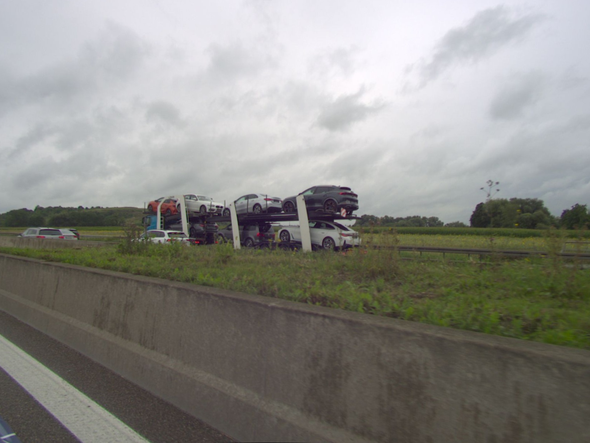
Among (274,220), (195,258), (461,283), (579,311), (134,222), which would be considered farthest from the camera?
(274,220)

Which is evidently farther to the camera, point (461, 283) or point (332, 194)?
point (332, 194)

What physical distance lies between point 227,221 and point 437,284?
65.8 ft

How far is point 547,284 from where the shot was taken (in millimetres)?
3521

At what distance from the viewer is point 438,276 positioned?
3941 millimetres

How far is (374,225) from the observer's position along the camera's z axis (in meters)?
4.15

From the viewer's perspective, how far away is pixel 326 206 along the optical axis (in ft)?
61.2

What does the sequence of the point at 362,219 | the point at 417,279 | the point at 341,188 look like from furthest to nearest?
the point at 362,219 → the point at 341,188 → the point at 417,279

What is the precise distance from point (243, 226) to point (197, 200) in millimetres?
5356

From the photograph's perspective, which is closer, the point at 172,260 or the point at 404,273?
the point at 404,273

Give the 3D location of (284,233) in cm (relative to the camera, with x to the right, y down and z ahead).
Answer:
(-58, 64, 2011)

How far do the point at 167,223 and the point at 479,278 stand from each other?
26139 mm

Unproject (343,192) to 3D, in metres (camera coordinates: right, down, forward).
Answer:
(2.33, -1.37, 18.15)

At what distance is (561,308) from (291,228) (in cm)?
1761

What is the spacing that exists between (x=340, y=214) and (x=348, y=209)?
0.65 m

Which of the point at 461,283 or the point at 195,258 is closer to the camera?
the point at 461,283

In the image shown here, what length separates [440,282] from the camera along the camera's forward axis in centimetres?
360

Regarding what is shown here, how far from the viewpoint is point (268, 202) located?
21.2 m

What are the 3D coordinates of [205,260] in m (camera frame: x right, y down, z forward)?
(-1.46, 0.61, 5.87)

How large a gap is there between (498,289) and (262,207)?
1844 cm

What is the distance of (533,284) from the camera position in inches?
137

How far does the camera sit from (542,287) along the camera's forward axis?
10.2 feet

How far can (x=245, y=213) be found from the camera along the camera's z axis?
2231 cm
